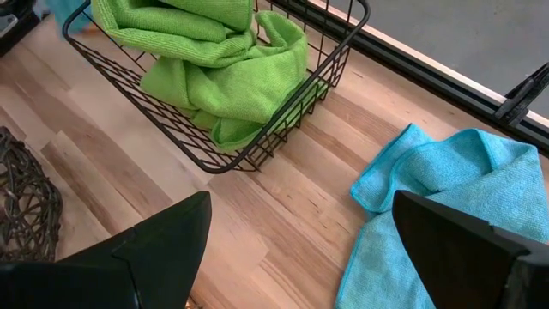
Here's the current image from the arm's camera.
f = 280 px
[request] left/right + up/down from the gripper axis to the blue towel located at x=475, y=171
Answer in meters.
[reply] right by 0.193 m, then down by 0.061 m
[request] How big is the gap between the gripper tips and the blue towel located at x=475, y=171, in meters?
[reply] 0.264 m
